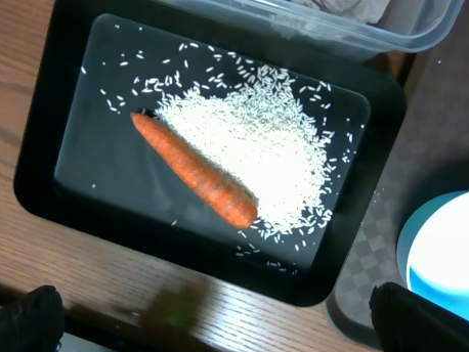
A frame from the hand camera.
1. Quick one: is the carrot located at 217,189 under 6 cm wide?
yes
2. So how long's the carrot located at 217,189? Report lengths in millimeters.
131 mm
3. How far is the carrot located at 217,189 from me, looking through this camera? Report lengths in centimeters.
26.6 cm
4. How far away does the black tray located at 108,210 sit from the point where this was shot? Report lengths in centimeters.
30.4 cm
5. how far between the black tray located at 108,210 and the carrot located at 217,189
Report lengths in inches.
4.3 in
